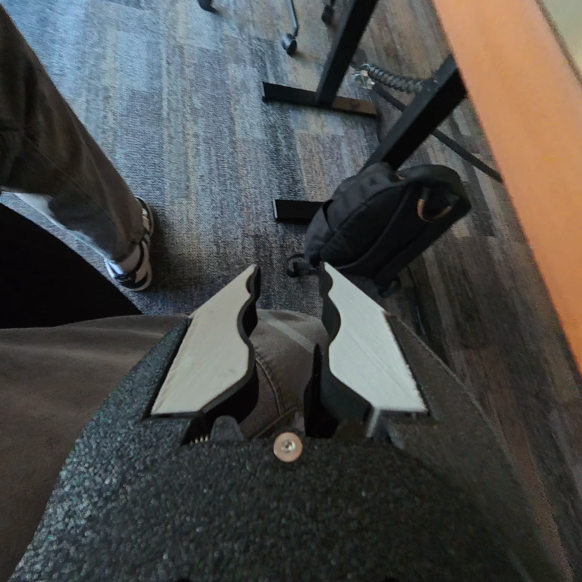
At what distance from the camera does the black backpack at pixel (378, 220) appear? Roughly is fine. Don't use digits. Five hundred eighty-three millimetres.
So is pixel (242, 189) further from the camera than 2200 millimetres, would you say? No.
Is pixel (314, 177) more in the foreground than pixel (357, 121)? Yes.
